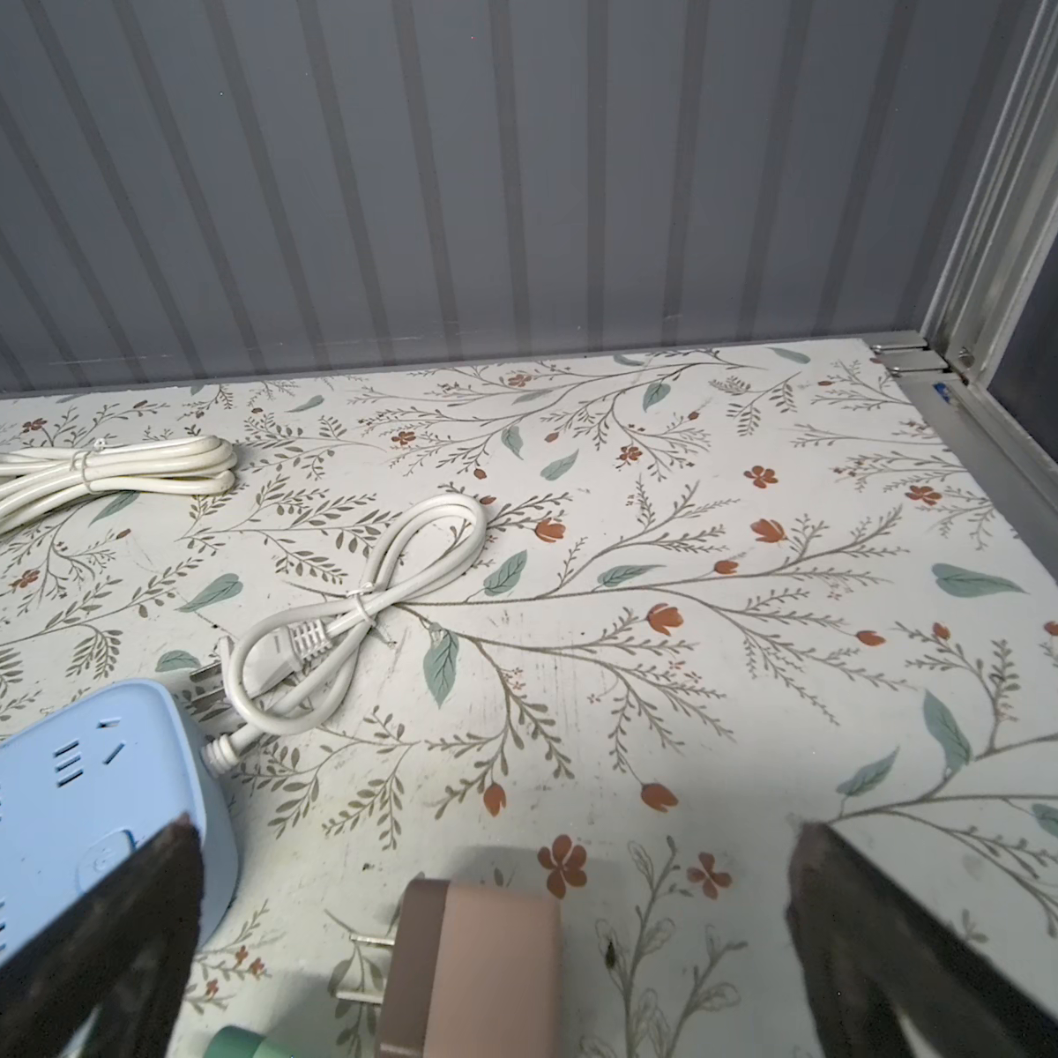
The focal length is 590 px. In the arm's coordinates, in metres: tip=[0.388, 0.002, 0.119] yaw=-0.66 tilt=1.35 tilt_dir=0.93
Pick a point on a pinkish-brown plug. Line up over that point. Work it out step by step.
Pinkish-brown plug: pixel (473, 972)
Going straight down, the gripper lands at: (519, 1009)
Error right in the image ≈ -0.011 m
Error up in the image ≈ 0.008 m
Image right, in the arm's axes = (cos(yaw), sin(yaw)) = (cos(-0.66), sin(-0.66)) = (0.790, -0.613)
Image up, in the arm's axes = (-sin(yaw), cos(yaw)) = (0.613, 0.790)
Move = error right * image right + error up * image up = -0.011 * (0.790, -0.613) + 0.008 * (0.613, 0.790) = (-0.004, 0.013) m
Target = tip + move = (0.388, 0.002) + (-0.004, 0.013) = (0.384, 0.015) m
Length of the move = sqrt((-0.004)^2 + 0.013^2) = 0.014 m
Lined up before the move (within 0.02 m)? 0.014 < 0.02, so yes
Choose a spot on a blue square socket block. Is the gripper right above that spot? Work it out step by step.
Blue square socket block: pixel (38, 843)
Going straight down, the gripper lands at: (519, 1009)
Error right in the image ≈ -0.151 m
Error up in the image ≈ 0.045 m
Image right, in the arm's axes = (cos(yaw), sin(yaw)) = (cos(-0.66), sin(-0.66)) = (0.790, -0.613)
Image up, in the arm's axes = (-sin(yaw), cos(yaw)) = (0.613, 0.790)
Move = error right * image right + error up * image up = -0.151 * (0.790, -0.613) + 0.045 * (0.613, 0.790) = (-0.092, 0.128) m
Target = tip + move = (0.388, 0.002) + (-0.092, 0.128) = (0.296, 0.130) m
Length of the move = sqrt((-0.092)^2 + 0.128^2) = 0.158 m
Lined up (within 0.02 m)? 0.158 >= 0.02, so no
